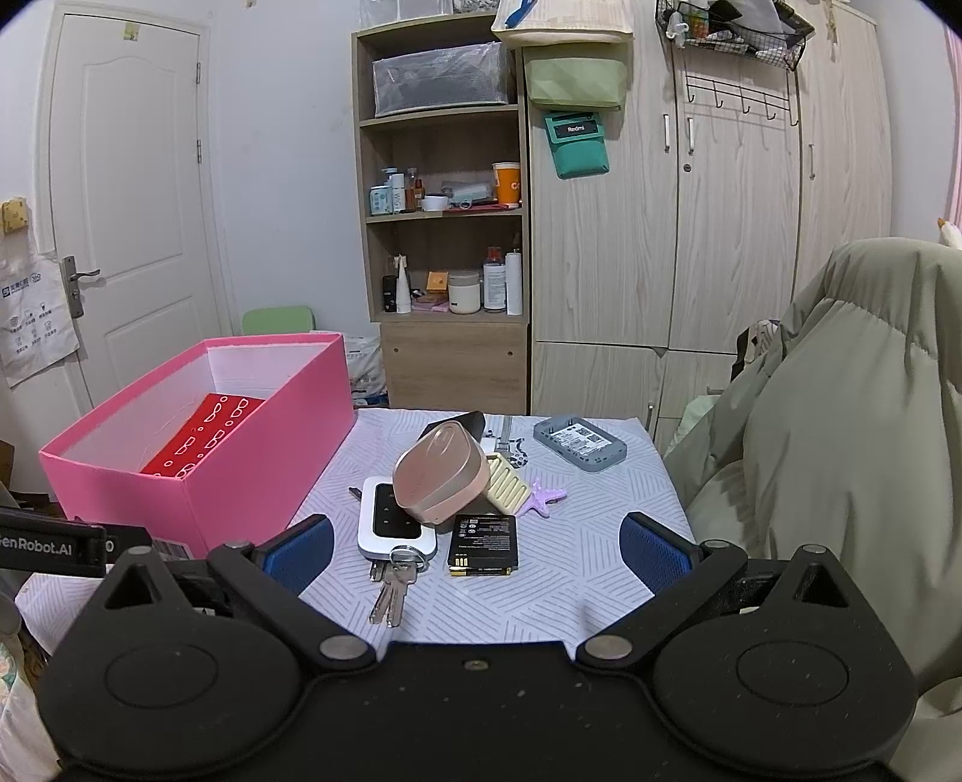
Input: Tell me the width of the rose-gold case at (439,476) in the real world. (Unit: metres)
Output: 0.074 m.
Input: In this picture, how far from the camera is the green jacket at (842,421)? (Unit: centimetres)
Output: 21.5 cm.
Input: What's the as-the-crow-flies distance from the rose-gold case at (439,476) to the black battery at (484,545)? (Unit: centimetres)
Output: 5.8 cm.
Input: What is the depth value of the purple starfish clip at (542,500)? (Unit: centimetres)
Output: 34.5 cm.
